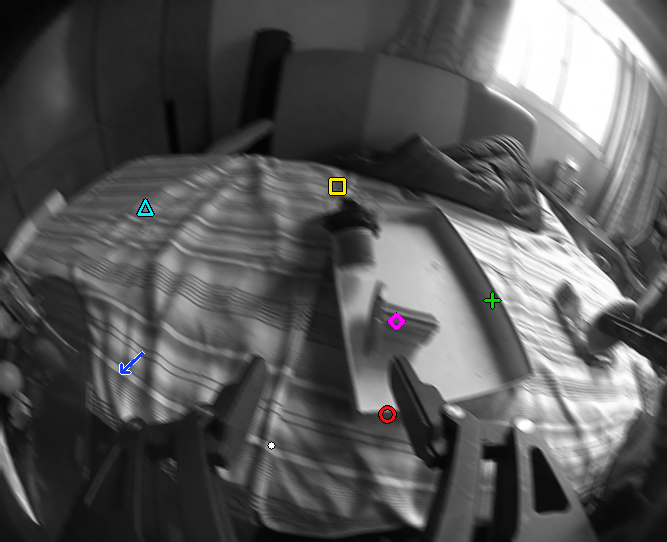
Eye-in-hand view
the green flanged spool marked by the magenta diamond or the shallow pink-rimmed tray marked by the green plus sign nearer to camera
green flanged spool
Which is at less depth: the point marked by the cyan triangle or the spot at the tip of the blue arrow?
spot at the tip of the blue arrow
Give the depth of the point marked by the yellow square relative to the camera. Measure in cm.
43.8
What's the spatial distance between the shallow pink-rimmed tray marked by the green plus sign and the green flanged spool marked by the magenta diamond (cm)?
14.5
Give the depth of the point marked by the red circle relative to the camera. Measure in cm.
16.7
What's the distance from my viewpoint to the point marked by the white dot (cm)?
15.9
